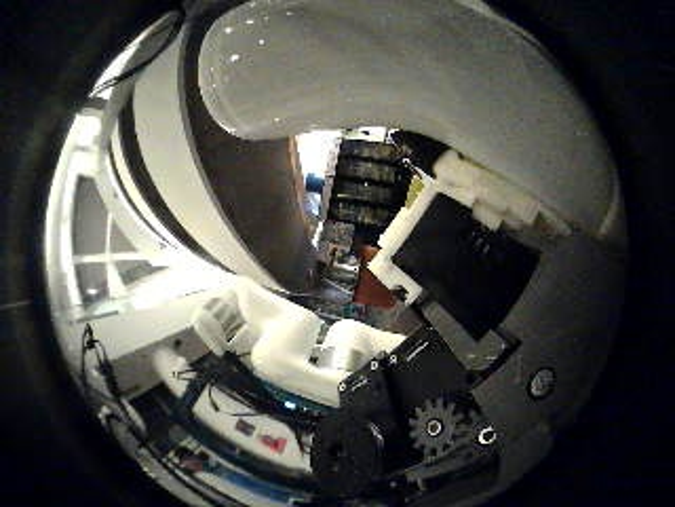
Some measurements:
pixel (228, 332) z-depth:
11 in.
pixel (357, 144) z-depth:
122 in.
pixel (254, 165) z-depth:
66 in.
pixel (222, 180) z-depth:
52 in.
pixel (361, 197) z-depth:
130 in.
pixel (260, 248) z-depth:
93 in.
